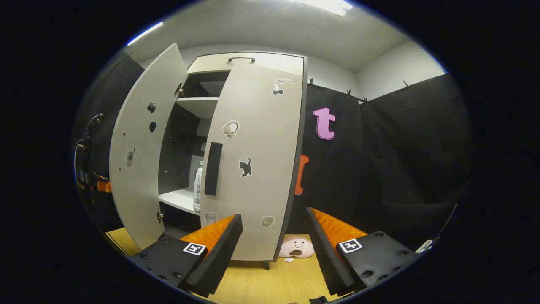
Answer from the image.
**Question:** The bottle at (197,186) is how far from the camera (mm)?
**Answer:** ~396 millimeters

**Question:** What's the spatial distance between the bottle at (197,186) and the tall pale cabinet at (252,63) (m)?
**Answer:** ~0.619 meters

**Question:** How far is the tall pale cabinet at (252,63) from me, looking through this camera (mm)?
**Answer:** ~472 millimeters

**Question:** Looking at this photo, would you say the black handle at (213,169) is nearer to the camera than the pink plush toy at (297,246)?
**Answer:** Yes

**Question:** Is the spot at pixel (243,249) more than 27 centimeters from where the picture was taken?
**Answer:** Yes

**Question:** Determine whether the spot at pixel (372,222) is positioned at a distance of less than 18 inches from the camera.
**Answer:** No

